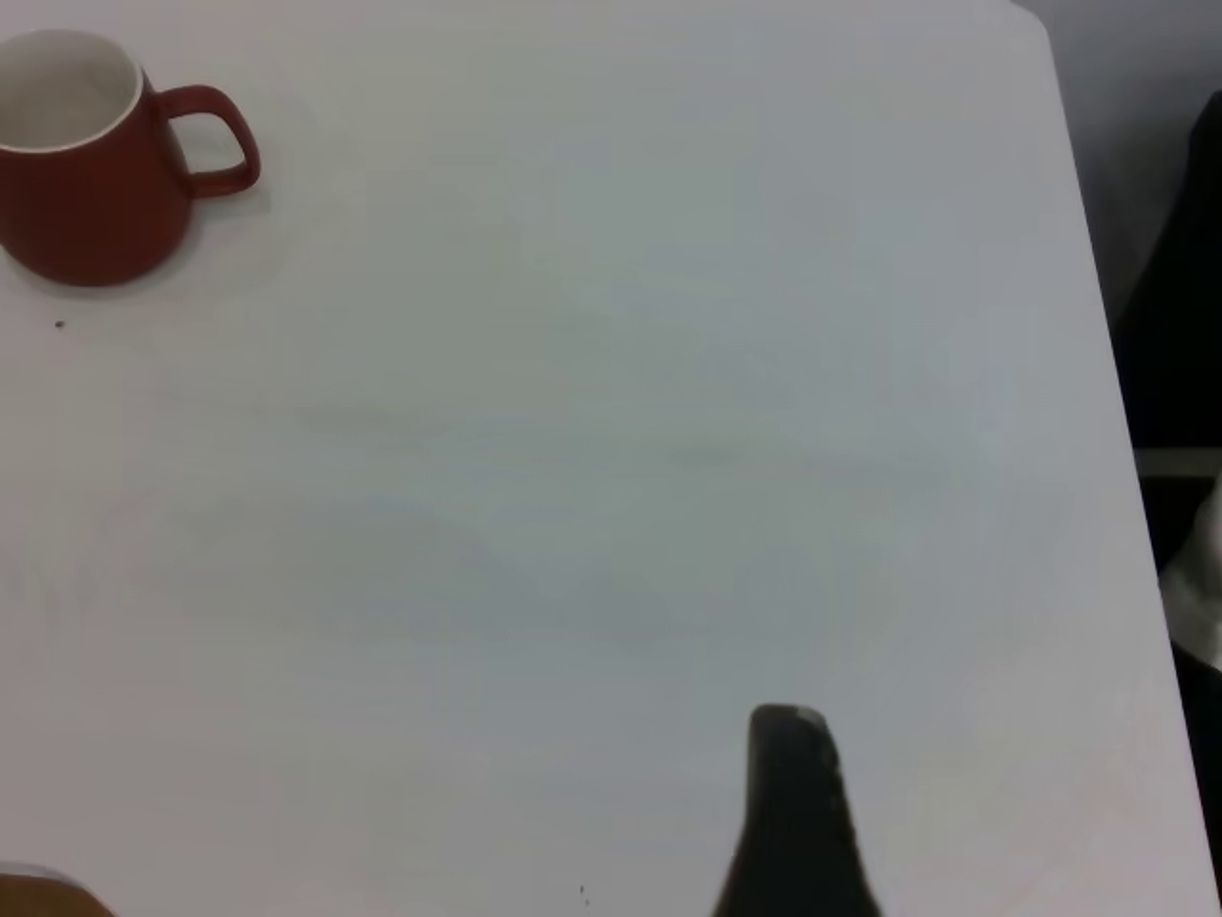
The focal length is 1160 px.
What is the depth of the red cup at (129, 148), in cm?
52.0
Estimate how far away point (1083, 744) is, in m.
0.48
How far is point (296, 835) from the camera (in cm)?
44.0
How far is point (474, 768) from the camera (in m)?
0.46
